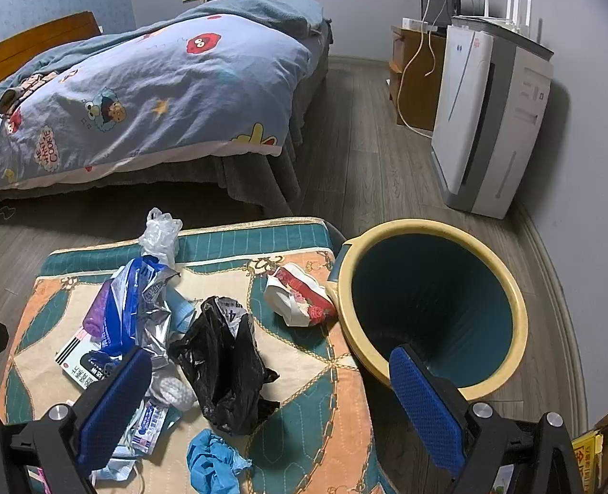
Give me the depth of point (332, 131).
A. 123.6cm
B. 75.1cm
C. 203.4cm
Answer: A.
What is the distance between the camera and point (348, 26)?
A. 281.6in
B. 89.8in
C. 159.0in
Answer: B.
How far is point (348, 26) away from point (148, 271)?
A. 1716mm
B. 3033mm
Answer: B.
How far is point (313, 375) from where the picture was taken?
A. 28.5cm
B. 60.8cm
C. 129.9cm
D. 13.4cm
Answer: A.
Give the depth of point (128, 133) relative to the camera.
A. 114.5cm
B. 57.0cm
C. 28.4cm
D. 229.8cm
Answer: B.
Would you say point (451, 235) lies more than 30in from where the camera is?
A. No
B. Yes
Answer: A.
